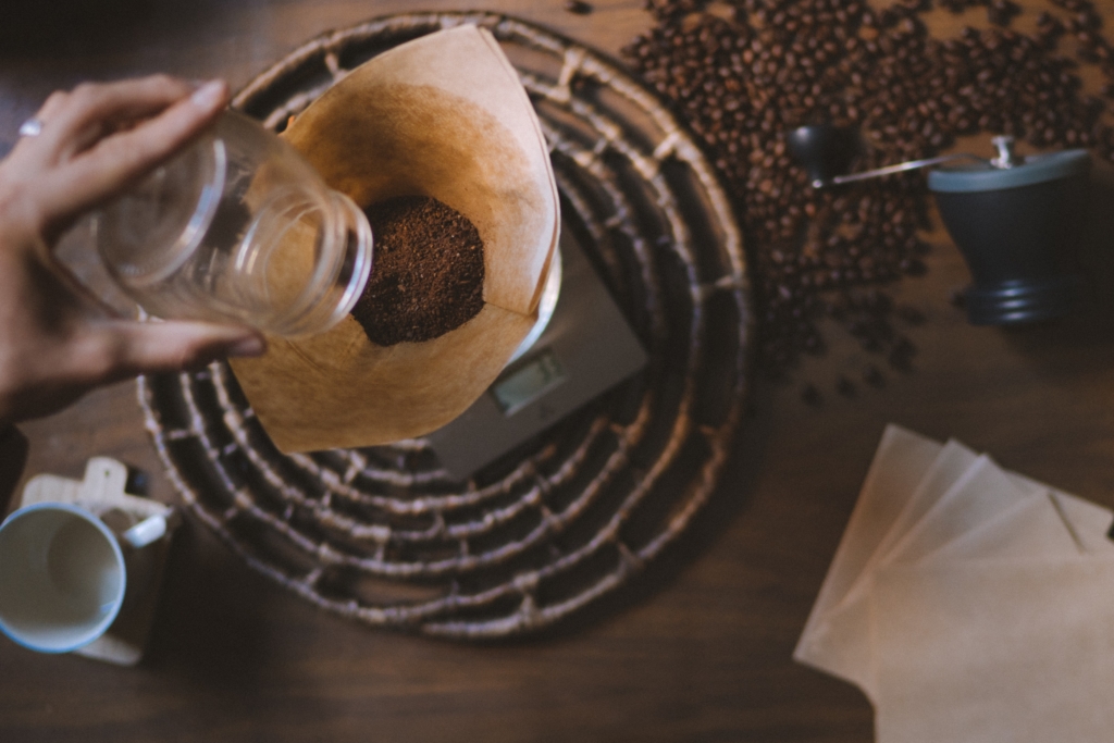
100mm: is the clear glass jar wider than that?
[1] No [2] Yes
1

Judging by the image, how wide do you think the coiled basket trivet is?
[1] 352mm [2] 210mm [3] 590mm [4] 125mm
1

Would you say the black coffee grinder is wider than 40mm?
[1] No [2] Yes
2

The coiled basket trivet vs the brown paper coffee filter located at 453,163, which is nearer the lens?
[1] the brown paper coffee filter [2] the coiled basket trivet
1

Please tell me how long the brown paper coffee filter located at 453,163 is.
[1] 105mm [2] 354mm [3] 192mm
3

